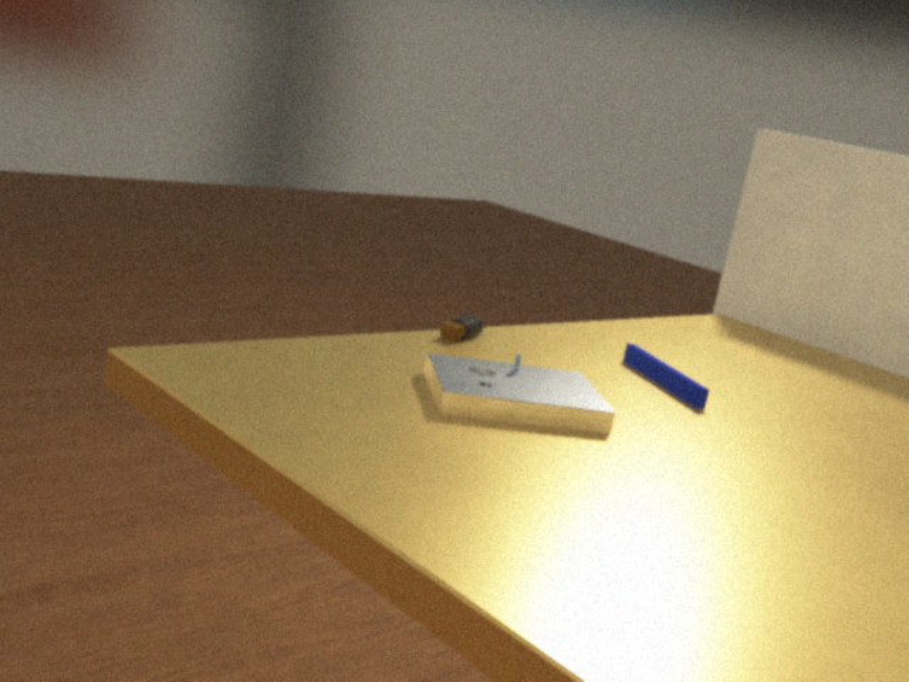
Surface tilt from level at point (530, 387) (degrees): 0
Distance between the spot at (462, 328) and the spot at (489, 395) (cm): 20.4
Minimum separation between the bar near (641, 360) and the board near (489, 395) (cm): 10.2
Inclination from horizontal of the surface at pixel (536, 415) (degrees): 90
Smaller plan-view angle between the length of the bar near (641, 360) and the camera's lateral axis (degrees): 70
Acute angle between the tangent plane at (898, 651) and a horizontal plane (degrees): 0
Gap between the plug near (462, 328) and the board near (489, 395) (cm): 10.2
